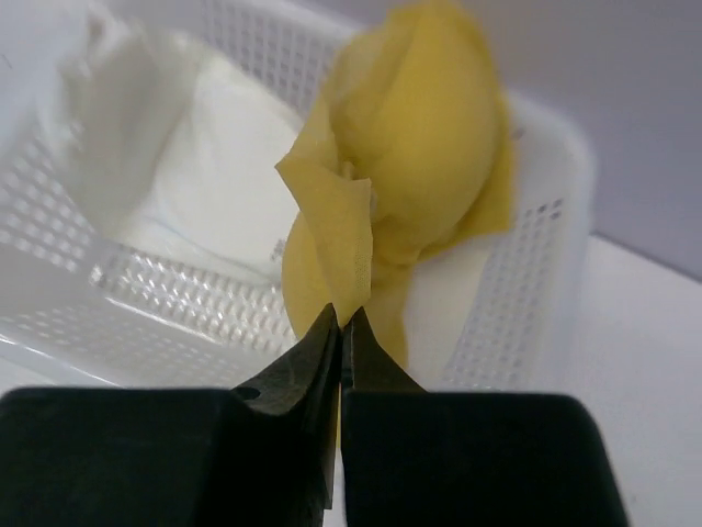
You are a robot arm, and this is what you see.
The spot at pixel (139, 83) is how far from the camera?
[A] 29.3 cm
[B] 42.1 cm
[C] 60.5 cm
A

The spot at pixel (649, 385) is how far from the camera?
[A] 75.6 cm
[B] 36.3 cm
B

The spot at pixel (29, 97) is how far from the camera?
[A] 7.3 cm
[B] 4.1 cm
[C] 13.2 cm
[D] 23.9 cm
D

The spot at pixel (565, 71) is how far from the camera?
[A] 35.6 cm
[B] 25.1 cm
B

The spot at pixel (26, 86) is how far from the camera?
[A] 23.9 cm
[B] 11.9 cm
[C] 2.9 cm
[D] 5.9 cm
A

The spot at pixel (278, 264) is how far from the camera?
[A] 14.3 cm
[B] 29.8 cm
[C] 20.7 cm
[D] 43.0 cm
B

